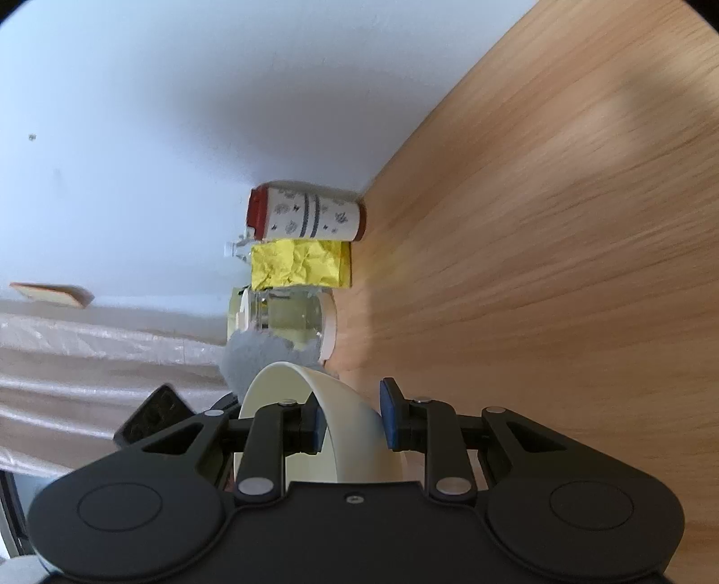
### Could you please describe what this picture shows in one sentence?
A dark gripper reaches towards a pale cream, curved object on a wooden surface, with a patterned canister, a shiny packet and a clear jar near a pale wall.

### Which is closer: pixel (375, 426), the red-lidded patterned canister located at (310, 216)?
pixel (375, 426)

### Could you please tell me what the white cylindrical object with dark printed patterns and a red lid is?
It is a patterned canister.

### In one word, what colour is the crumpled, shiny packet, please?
Yellow

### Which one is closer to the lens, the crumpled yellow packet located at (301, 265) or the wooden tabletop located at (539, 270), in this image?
wooden tabletop

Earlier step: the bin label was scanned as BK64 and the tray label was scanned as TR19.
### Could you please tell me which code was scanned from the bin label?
The code was BK64.

